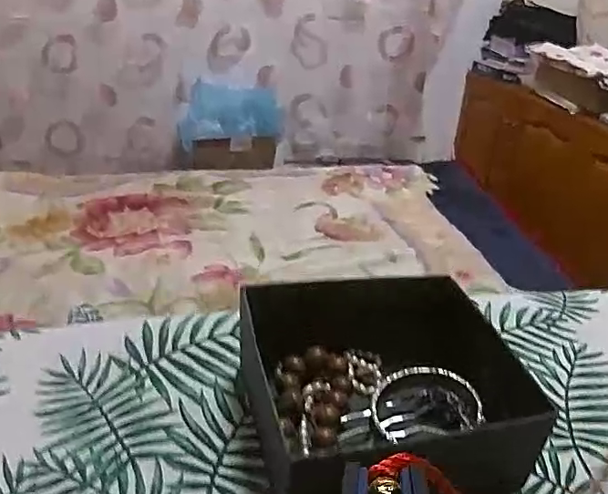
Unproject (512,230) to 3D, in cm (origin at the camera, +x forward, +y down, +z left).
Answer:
(127.0, -4.9, -49.1)

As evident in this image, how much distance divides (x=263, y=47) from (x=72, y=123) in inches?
30.03

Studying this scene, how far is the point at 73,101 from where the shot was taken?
6.286 ft

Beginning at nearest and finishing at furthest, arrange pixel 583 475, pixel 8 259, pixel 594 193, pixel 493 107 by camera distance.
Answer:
pixel 583 475, pixel 8 259, pixel 594 193, pixel 493 107

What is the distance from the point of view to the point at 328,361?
31.1 cm

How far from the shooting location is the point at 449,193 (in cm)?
144.6

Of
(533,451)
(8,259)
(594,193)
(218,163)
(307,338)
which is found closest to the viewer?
(533,451)

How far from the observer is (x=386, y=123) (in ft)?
7.37

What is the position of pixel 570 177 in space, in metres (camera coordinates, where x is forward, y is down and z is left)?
(1.711, -0.257, -0.869)

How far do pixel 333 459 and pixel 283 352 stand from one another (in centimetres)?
12.3

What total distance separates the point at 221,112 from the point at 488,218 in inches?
44.33

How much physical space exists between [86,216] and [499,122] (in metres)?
1.59

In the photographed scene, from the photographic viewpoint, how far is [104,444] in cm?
26.8

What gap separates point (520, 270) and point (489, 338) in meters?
0.89

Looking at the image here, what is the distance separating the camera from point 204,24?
1955 mm

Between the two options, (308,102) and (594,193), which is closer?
(594,193)

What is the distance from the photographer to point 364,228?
123.5 cm

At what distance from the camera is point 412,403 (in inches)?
11.60

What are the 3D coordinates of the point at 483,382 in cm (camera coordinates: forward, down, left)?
(29.0, 7.3, -9.8)

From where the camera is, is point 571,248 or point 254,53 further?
point 254,53

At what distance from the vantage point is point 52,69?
1.84 metres

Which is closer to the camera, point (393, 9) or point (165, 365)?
point (165, 365)

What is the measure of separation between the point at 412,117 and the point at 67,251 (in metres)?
1.61
